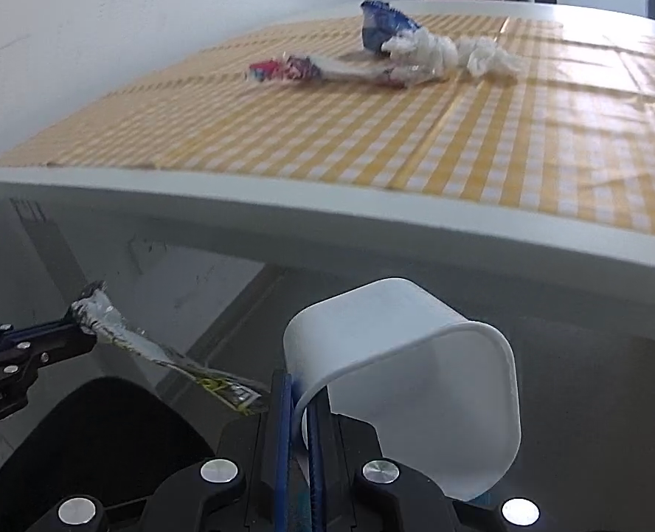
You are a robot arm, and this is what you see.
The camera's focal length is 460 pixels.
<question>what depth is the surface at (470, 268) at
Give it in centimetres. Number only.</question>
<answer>22.5</answer>
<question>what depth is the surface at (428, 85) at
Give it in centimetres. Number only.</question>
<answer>40.5</answer>
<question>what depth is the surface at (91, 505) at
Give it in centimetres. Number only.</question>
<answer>6.4</answer>
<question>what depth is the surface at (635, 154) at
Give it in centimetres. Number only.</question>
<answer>25.5</answer>
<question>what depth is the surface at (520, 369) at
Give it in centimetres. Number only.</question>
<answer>100.8</answer>
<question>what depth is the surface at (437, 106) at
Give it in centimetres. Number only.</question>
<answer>35.4</answer>
